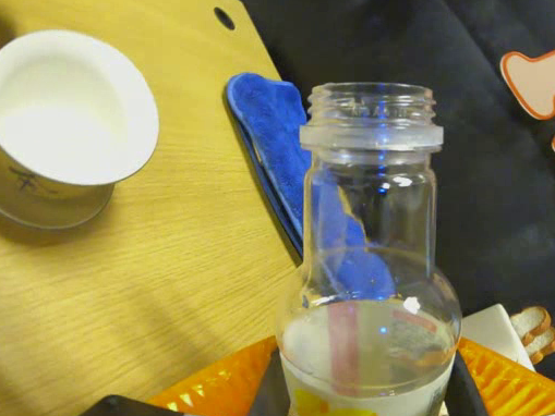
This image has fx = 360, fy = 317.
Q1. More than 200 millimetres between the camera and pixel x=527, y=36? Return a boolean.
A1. true

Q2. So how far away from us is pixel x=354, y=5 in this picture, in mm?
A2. I'd estimate 521 millimetres.

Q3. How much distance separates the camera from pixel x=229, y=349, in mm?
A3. Roughly 213 millimetres from the viewpoint.

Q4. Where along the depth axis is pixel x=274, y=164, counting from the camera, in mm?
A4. Roughly 358 millimetres from the viewpoint.

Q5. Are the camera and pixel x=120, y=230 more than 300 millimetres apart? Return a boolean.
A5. false

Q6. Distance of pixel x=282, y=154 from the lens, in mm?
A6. 392 millimetres.

